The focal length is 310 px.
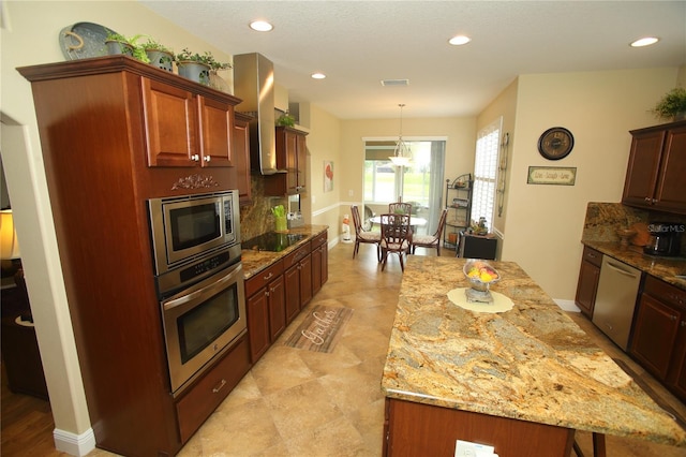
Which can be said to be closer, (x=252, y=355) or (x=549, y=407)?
(x=549, y=407)

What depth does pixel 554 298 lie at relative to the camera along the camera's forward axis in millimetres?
4047

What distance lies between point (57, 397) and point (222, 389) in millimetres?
962

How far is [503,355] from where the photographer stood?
1.42 meters

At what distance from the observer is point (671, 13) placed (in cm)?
219

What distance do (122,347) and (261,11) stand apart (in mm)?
2362

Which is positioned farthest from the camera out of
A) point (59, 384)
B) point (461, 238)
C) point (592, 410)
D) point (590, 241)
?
point (461, 238)

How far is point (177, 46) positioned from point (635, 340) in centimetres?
470

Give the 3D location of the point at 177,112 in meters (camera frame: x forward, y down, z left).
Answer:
(1.75, -0.65, 0.92)

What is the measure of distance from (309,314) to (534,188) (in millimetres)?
3177

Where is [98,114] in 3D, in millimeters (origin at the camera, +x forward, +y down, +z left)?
(1532, -559, 1200)

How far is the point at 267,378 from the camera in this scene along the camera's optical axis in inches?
106

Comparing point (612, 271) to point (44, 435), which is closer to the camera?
point (44, 435)

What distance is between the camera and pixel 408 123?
7.03m

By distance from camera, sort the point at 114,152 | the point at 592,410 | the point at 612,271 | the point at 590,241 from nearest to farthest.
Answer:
the point at 592,410
the point at 114,152
the point at 612,271
the point at 590,241

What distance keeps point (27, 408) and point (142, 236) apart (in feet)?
6.45

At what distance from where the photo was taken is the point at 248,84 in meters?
3.12

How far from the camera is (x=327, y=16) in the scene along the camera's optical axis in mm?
2297

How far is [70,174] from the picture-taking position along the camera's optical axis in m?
1.65

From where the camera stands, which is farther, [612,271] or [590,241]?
[590,241]

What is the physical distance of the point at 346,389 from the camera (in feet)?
8.36

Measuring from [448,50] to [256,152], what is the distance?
2.10 m

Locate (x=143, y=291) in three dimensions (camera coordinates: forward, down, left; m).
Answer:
(1.65, 0.33, 1.06)
